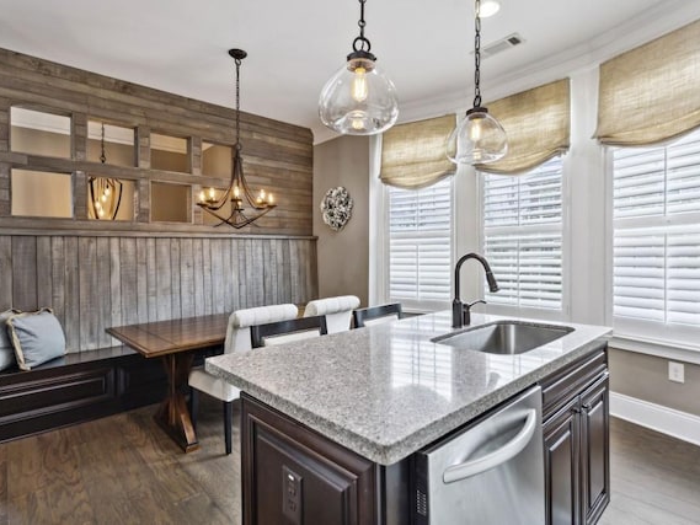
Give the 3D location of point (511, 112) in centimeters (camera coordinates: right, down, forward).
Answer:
(144, -134, 358)

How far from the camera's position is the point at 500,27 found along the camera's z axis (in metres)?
2.84

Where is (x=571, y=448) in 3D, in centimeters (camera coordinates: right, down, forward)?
(86, 72, 156)

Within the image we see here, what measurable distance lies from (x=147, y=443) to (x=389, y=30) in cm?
338

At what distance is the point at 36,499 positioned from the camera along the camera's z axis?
209 cm

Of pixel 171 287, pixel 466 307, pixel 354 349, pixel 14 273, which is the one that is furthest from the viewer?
pixel 171 287

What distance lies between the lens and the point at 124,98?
143 inches

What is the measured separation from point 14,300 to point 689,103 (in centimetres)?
493

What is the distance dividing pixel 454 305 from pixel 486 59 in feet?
7.80

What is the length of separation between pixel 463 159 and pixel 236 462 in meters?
2.29

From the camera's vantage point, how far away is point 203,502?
6.85 feet

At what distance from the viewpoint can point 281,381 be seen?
117cm

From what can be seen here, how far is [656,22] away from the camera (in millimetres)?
2699

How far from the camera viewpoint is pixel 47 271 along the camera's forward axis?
3.20 metres

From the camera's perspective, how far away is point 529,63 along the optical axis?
3.38 meters

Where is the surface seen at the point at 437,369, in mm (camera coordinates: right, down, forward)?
(284, 347, 1297)

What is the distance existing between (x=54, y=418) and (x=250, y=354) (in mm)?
2371

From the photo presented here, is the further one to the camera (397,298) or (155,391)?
(397,298)

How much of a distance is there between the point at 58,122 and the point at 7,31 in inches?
75.8

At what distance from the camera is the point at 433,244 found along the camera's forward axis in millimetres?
4167

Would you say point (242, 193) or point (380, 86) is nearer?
point (380, 86)

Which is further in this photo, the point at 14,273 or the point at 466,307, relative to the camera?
the point at 14,273

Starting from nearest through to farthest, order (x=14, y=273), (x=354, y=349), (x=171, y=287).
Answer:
1. (x=354, y=349)
2. (x=14, y=273)
3. (x=171, y=287)
